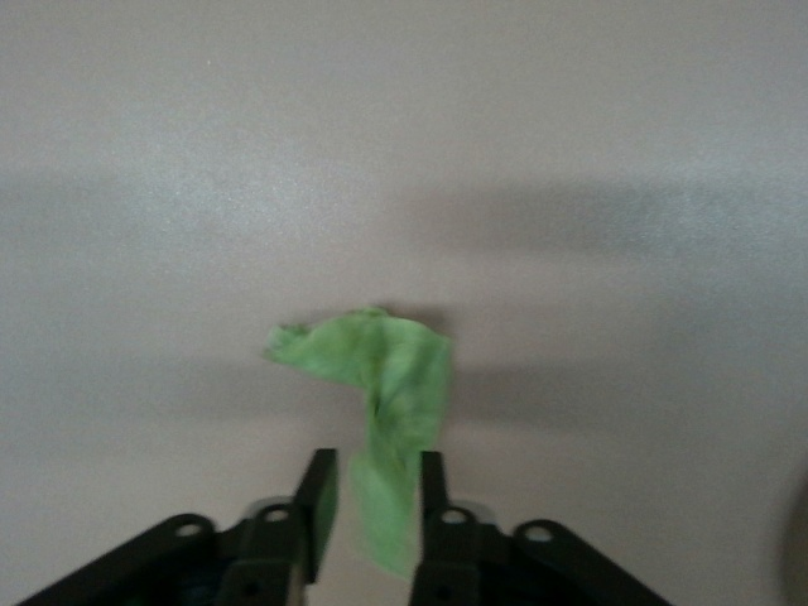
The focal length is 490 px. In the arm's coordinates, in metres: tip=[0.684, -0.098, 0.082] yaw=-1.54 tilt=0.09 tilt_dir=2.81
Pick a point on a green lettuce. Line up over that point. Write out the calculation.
Green lettuce: at (378, 361)
Spot straight below the gripper: (387, 431)
Offset right in the picture ~ -0.004 m
Offset up in the picture ~ 0.031 m
Picture right, in the arm's axes = (cos(yaw), sin(yaw)) = (cos(-1.54), sin(-1.54)) = (0.031, -1.000)
Picture up, in the arm's axes = (-sin(yaw), cos(yaw)) = (1.000, 0.031)
Move = offset right * picture right + offset up * picture up = -0.004 * (0.031, -1.000) + 0.031 * (1.000, 0.031) = (0.031, 0.005) m
Goal = tip + move = (0.684, -0.098) + (0.031, 0.005) = (0.715, -0.093) m
Distance to move = sqrt(0.031**2 + 0.005**2) = 0.031 m
Lined up before the move (within 0.02 m)? 0.031 >= 0.02, so no
